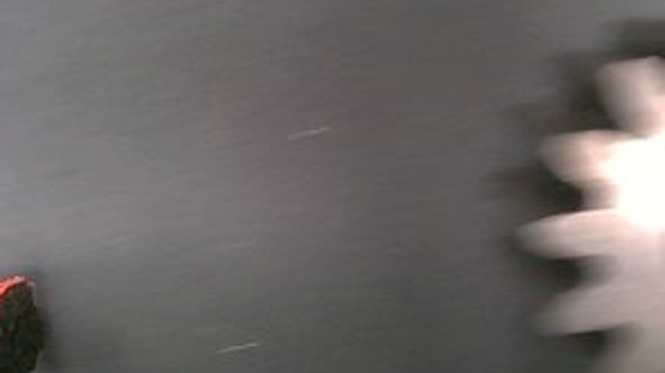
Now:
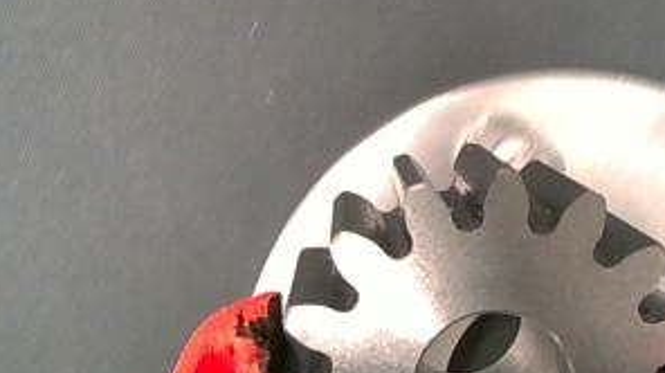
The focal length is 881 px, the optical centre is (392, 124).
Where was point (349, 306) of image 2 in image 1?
moved
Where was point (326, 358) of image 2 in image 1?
moved
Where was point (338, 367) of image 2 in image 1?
moved
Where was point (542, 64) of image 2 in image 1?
out of view
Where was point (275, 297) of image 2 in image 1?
on the gripper
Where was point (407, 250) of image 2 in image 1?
moved
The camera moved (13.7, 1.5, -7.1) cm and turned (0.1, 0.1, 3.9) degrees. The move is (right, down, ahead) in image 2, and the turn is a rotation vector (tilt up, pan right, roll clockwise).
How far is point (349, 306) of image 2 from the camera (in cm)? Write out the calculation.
In image 1: it moved, so can't triangulate
Estimated depth ≈ 8.4 cm
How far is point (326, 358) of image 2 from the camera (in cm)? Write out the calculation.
In image 1: it moved, so can't triangulate
Estimated depth ≈ 8.4 cm
